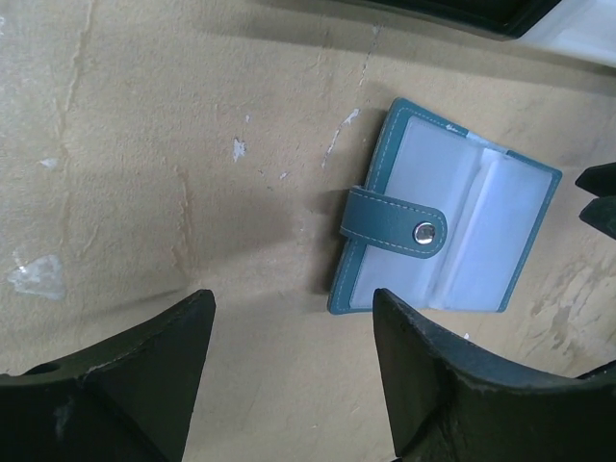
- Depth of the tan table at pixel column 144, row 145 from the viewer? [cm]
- approx. 13 cm
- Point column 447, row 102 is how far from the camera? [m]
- approx. 0.19 m
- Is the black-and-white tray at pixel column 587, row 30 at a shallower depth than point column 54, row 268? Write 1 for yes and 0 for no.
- 0
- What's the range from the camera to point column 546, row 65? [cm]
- approx. 21 cm
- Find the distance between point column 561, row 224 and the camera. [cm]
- approx. 28 cm
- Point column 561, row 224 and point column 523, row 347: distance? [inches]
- approx. 4 in
